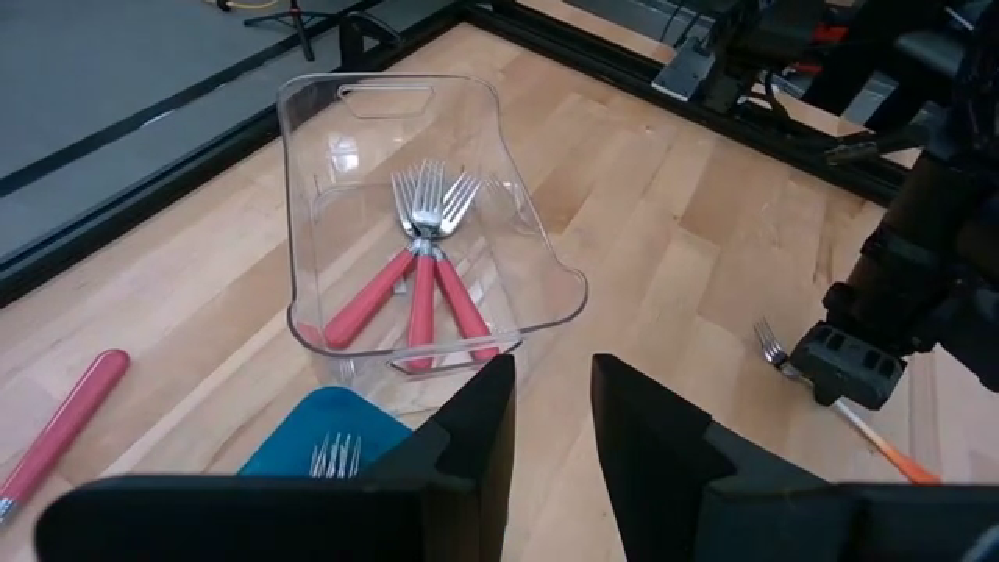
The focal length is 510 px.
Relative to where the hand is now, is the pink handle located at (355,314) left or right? left
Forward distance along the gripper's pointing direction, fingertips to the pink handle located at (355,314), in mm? approx. 248 millimeters
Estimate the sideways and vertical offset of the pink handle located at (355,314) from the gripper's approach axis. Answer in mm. 122 millimeters left and 93 millimeters down
